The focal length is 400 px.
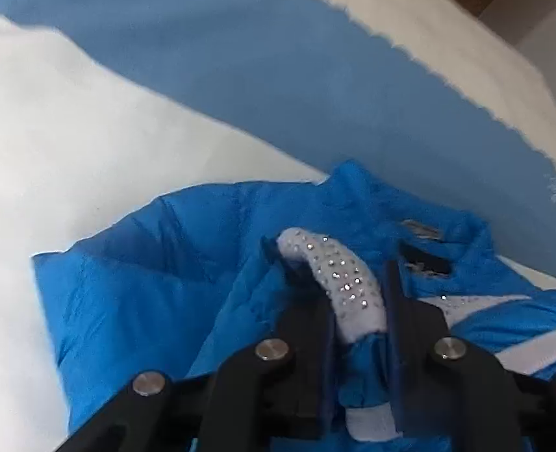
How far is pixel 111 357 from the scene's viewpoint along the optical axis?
15.0 centimetres

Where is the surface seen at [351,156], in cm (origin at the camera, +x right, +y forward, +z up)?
(6.7, 36.0, 6.4)

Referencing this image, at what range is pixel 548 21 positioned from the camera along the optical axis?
159.3cm

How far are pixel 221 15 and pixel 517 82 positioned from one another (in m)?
0.723

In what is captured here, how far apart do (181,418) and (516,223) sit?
48.8 cm

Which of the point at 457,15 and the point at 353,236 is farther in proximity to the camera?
the point at 457,15

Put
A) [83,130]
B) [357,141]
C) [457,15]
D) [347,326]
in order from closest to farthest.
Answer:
[347,326], [83,130], [357,141], [457,15]

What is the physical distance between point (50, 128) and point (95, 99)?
44 millimetres

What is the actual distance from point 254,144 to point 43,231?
0.177m

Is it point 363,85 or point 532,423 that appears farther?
point 363,85

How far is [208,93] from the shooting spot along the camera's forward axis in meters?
0.322

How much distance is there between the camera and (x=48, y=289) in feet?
0.520

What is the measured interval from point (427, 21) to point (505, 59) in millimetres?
318

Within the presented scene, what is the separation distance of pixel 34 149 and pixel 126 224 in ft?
0.301

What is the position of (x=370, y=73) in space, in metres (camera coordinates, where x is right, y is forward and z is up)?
(0.109, 0.451, 0.185)

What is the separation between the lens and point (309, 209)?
0.939 feet

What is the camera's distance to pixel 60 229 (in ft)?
0.714

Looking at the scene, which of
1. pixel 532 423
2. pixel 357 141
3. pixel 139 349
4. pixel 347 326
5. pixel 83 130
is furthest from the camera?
pixel 357 141

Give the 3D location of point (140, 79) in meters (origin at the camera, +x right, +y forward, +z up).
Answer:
(-0.116, 0.296, 0.113)

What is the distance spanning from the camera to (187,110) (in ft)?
0.991

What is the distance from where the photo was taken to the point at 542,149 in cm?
62.0

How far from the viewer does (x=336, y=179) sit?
0.319m
